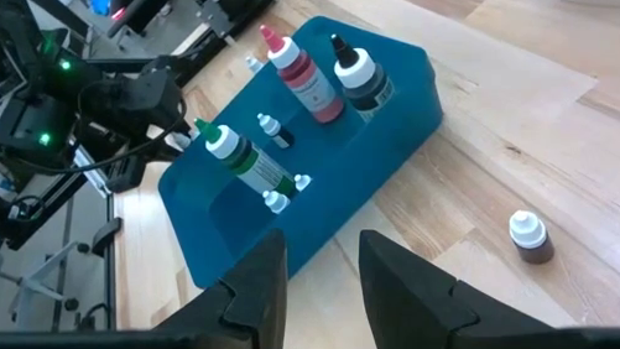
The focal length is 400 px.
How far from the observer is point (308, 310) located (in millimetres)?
323

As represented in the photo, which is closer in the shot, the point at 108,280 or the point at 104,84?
the point at 104,84

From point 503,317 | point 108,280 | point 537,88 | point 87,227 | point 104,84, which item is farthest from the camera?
point 87,227

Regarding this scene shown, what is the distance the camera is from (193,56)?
700 mm

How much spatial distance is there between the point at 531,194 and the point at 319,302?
171 millimetres

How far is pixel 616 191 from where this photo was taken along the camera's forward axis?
0.252 metres

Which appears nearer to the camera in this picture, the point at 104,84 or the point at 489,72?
the point at 489,72

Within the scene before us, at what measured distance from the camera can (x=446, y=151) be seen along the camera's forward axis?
33.3 cm

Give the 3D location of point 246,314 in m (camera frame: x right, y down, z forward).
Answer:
(-0.010, 0.022, 0.062)

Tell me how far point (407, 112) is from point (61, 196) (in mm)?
696

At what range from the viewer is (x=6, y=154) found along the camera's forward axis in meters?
0.355

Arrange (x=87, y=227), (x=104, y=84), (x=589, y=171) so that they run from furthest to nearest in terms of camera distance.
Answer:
1. (x=87, y=227)
2. (x=104, y=84)
3. (x=589, y=171)

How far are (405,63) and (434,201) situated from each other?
0.118 meters

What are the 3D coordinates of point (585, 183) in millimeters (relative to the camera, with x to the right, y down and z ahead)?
(173, 6, 263)

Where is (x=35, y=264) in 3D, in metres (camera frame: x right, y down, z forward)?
(-1.880, 0.614, 2.619)

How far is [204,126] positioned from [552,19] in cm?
30.5

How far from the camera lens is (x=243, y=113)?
440 mm

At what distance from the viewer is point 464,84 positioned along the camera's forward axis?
1.177 feet

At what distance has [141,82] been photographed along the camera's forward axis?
0.441 metres

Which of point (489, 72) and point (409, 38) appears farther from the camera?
point (409, 38)

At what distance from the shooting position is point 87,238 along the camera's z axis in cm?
243.7

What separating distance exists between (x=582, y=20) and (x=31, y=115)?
483mm

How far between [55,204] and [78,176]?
0.258ft
